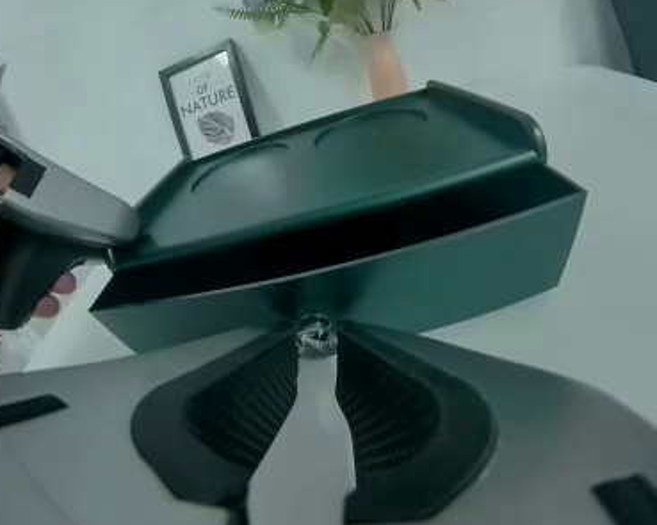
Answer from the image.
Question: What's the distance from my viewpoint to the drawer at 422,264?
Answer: 12.0 cm.

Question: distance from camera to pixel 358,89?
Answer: 39.9 cm.

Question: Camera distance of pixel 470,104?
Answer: 13.4 cm.

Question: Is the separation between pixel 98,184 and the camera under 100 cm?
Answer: Yes.

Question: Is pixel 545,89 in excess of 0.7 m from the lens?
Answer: No.

